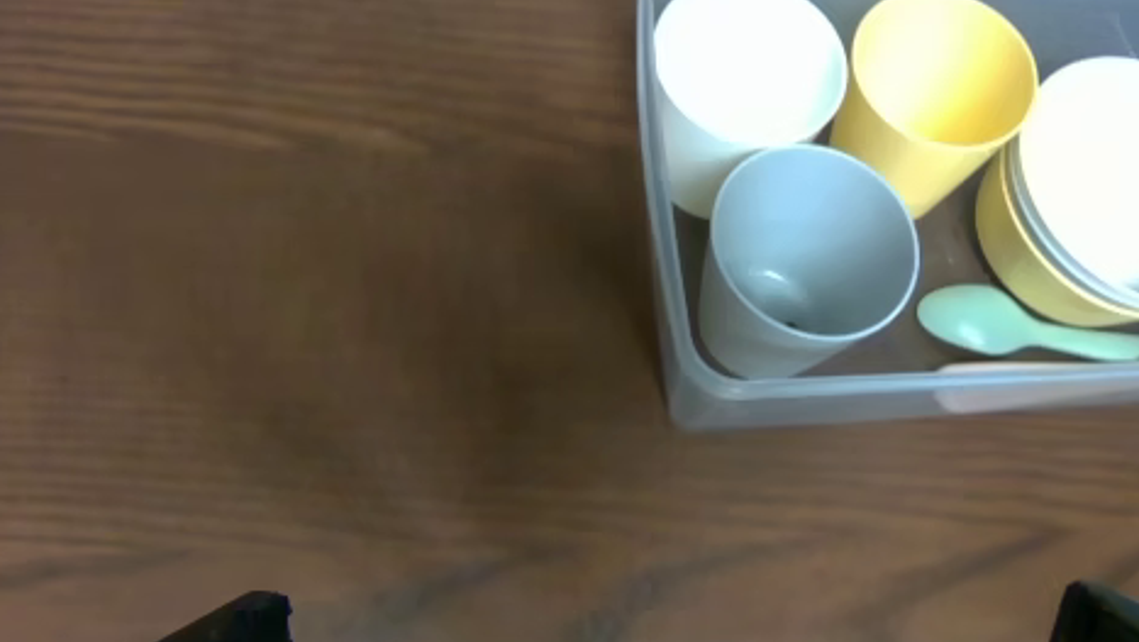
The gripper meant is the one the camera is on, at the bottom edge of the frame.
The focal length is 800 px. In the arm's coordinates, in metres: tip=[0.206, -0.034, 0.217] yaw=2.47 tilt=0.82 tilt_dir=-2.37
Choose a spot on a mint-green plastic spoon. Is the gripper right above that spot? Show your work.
Mint-green plastic spoon: at (974, 318)
Where the gripper would land: (569, 634)
Gap right in the picture ≈ 0.176 m
Gap up in the picture ≈ 0.137 m
Picture right, in the arm's axes = (cos(yaw), sin(yaw)) = (cos(2.47), sin(2.47)) = (-0.783, 0.622)
Picture up, in the arm's axes = (-sin(yaw), cos(yaw)) = (-0.622, -0.783)
Move = gap right × picture right + gap up × picture up = 0.176 × (-0.783, 0.622) + 0.137 × (-0.622, -0.783) = (-0.223, 0.002) m
Target = tip + move = (0.206, -0.034) + (-0.223, 0.002) = (-0.017, -0.032) m
Distance to move = √((-0.223)² + 0.002²) = 0.223 m
Lined up (within 0.02 m)? 0.223 ≥ 0.02, so no
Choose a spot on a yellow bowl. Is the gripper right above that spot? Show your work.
Yellow bowl: at (1054, 296)
Where the gripper would land: (569, 634)
Gap right in the picture ≈ 0.200 m
Gap up in the picture ≈ 0.140 m
Picture right, in the arm's axes = (cos(yaw), sin(yaw)) = (cos(2.47), sin(2.47)) = (-0.783, 0.622)
Picture up, in the arm's axes = (-sin(yaw), cos(yaw)) = (-0.622, -0.783)
Move = gap right × picture right + gap up × picture up = 0.200 × (-0.783, 0.622) + 0.140 × (-0.622, -0.783) = (-0.244, 0.015) m
Target = tip + move = (0.206, -0.034) + (-0.244, 0.015) = (-0.038, -0.019) m
Distance to move = √((-0.244)² + 0.015²) = 0.244 m
Lined up (within 0.02 m)? 0.244 ≥ 0.02, so no
